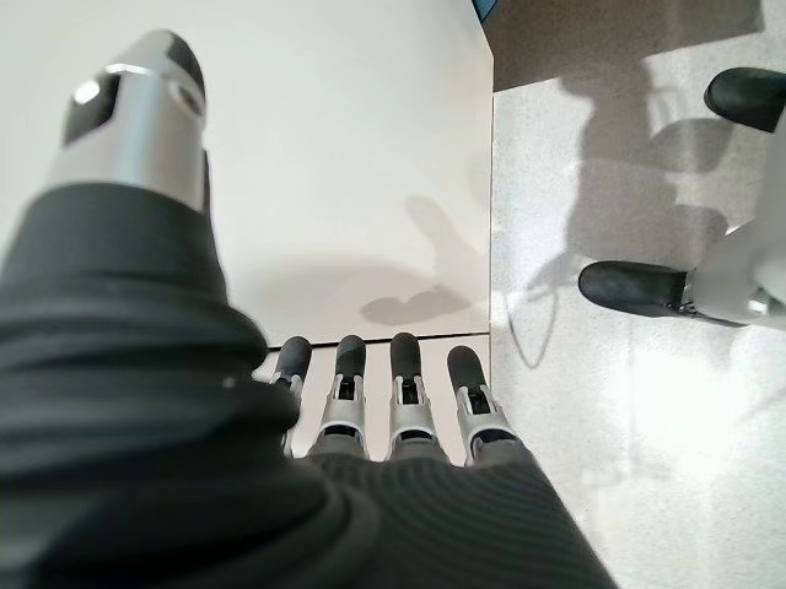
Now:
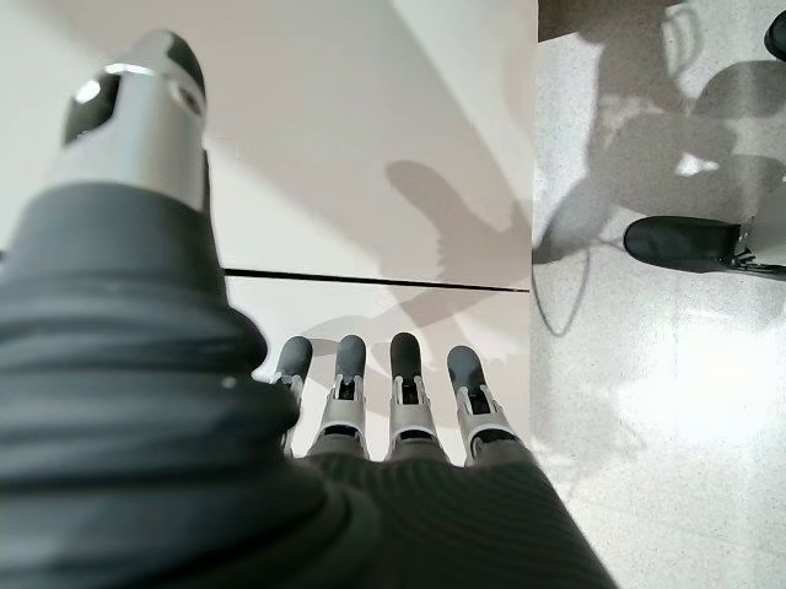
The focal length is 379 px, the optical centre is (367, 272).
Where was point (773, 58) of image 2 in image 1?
[712, 114]
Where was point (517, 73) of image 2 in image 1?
[473, 123]
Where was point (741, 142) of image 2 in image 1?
[685, 193]
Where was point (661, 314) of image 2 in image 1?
[616, 357]
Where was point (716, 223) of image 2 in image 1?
[665, 270]
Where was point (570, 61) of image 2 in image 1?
[525, 111]
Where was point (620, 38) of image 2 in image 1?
[570, 92]
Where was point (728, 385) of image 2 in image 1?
[683, 430]
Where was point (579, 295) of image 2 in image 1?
[538, 336]
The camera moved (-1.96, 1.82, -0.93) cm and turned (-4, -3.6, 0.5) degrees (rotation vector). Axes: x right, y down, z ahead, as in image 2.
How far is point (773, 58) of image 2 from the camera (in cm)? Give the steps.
Same point in image 1: (712, 114)
Lens distortion: too large to triangulate
Depth by eye: about 46.8 cm
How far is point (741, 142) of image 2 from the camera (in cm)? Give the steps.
Same point in image 1: (685, 193)
Lens distortion: too large to triangulate
Depth by eye: about 47.7 cm
